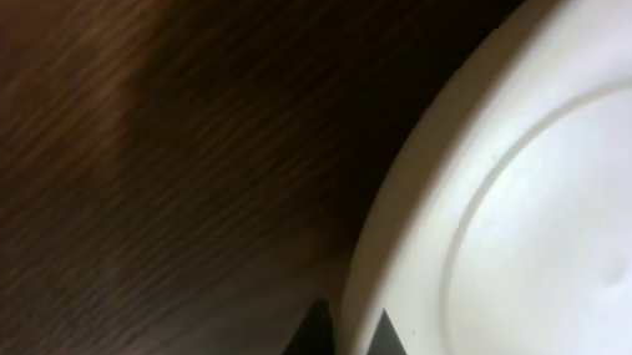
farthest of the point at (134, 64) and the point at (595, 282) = The point at (595, 282)
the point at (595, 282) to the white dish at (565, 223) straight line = 24 millimeters
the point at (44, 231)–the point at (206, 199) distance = 35 millimeters
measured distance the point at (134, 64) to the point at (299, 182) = 43 millimeters
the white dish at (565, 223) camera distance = 103 millimeters
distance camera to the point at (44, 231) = 91 millimeters
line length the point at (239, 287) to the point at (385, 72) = 63 millimeters
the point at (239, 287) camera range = 102 millimeters
